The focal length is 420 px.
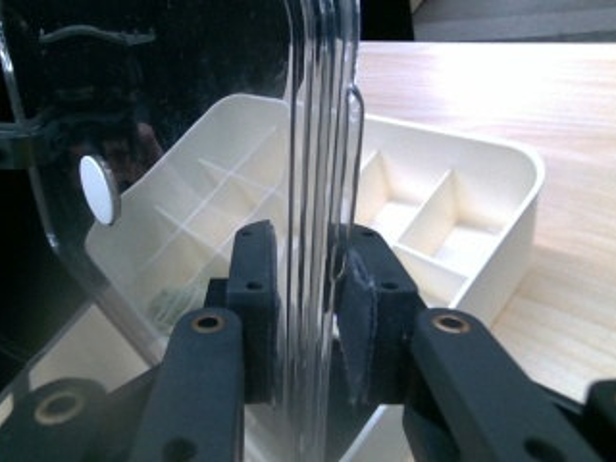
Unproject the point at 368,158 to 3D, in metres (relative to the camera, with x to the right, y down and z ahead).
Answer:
(0.043, -0.053, 0.312)

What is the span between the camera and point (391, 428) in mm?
186

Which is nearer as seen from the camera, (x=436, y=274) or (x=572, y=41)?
(x=436, y=274)

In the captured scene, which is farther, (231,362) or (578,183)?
(578,183)

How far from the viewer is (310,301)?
0.093 meters

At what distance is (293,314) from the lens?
0.304ft

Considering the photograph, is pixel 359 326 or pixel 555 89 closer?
pixel 359 326

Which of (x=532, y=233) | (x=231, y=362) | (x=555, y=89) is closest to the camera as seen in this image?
(x=231, y=362)

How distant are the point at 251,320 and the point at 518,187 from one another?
211mm

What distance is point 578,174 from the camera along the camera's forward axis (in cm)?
29.0

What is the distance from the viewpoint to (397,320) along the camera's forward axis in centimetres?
7.8

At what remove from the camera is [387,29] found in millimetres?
1236

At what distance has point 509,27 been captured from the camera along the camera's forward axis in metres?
1.491

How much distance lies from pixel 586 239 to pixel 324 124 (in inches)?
9.51

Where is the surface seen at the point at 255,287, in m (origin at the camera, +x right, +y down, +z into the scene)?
(-0.010, 0.011, 0.078)

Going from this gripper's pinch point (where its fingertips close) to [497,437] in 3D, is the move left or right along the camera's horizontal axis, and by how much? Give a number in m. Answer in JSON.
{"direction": "right", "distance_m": 0.024}

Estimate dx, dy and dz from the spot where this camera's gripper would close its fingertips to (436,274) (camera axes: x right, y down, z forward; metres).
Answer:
(0.072, 0.016, 0.126)

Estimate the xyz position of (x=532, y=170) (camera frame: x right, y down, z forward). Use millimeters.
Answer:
(111, -30, 219)

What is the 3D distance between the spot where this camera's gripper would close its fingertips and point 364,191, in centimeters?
20.3

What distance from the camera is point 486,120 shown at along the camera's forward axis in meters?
0.350

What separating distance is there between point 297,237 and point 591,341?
208 millimetres

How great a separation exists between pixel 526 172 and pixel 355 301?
0.178 meters

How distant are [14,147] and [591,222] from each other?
37.2 cm

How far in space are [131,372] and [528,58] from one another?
1.403ft

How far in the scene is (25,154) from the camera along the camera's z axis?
273 millimetres

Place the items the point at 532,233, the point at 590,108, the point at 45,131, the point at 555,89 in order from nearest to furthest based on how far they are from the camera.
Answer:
the point at 532,233, the point at 45,131, the point at 590,108, the point at 555,89

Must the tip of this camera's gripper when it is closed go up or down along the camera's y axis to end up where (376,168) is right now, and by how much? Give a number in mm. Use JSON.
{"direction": "up", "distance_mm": 53}
